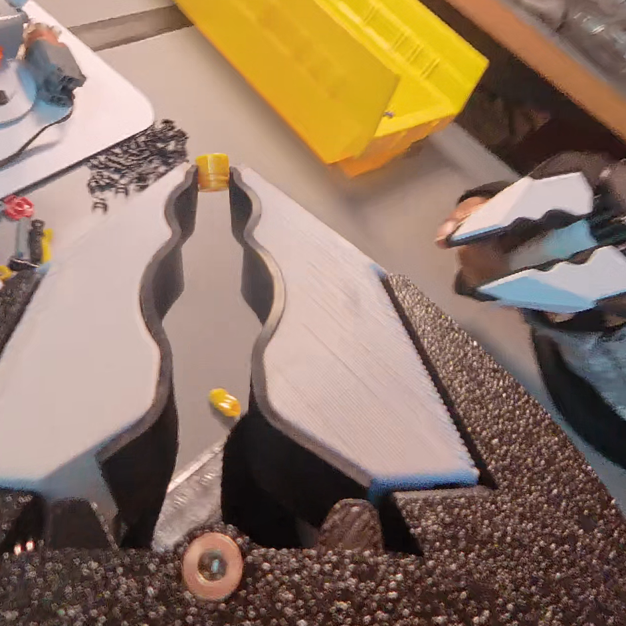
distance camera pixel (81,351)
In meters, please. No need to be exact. 0.08
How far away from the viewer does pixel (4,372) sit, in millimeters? 73
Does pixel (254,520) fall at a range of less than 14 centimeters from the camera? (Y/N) N
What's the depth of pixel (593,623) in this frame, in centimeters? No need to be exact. 6
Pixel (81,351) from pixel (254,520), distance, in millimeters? 193
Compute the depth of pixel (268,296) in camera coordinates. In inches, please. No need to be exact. 4
